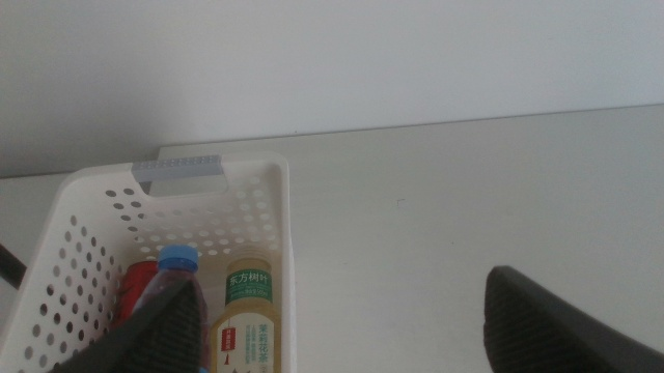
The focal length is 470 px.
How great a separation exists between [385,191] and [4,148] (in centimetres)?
47.1

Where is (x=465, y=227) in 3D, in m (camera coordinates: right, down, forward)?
(0.133, 0.040, 0.486)

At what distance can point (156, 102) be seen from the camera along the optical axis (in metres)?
0.539

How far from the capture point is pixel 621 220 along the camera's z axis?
1.568 ft

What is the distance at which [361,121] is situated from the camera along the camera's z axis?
58.2cm

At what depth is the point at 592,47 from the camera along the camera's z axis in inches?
20.17

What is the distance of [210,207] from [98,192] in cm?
8.8

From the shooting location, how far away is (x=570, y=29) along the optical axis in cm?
49.3

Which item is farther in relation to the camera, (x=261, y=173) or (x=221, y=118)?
(x=221, y=118)

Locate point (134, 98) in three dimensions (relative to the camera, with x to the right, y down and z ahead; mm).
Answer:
(-229, -102, 534)

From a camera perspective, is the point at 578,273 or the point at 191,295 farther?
the point at 578,273

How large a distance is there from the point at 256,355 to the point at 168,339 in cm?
26.5

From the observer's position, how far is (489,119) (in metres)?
0.586

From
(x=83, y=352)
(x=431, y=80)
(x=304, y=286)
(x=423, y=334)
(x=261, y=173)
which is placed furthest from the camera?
(x=431, y=80)

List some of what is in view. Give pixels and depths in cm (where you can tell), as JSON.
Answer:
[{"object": "tea bottle", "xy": [247, 321], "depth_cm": 36.1}, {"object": "clear plastic water bottle", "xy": [173, 271]}, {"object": "dustbin", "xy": [272, 223], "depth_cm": 41.9}]

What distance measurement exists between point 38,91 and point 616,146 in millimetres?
651

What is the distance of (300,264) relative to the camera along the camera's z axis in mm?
471

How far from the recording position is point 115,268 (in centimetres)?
42.7
